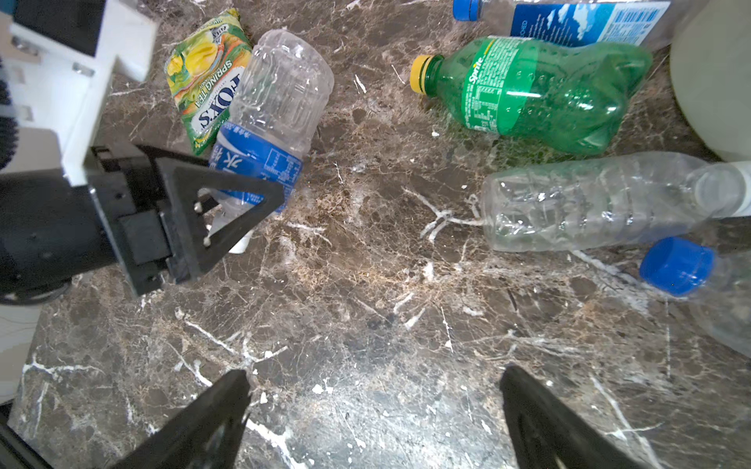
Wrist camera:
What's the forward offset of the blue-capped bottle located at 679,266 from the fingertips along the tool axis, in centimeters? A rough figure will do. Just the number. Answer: 6
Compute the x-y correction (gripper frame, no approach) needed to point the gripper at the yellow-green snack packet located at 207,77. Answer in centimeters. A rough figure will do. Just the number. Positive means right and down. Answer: (-21, -10)
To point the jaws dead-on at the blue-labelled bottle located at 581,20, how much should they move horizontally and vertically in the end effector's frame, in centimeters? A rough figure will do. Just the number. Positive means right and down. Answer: (15, -13)
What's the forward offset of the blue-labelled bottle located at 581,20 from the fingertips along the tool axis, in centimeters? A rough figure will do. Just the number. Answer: 17
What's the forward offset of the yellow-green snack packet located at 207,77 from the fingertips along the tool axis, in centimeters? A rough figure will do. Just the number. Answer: 32
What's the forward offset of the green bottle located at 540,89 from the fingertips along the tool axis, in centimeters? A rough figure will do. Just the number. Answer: 13
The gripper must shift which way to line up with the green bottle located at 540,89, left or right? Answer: right
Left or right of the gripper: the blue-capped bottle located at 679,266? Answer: right
